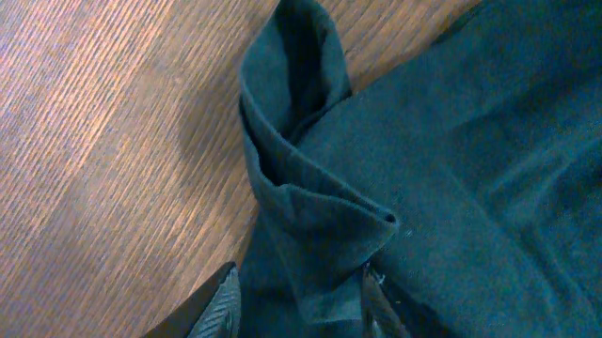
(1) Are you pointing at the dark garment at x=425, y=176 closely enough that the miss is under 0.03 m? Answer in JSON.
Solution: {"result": false}
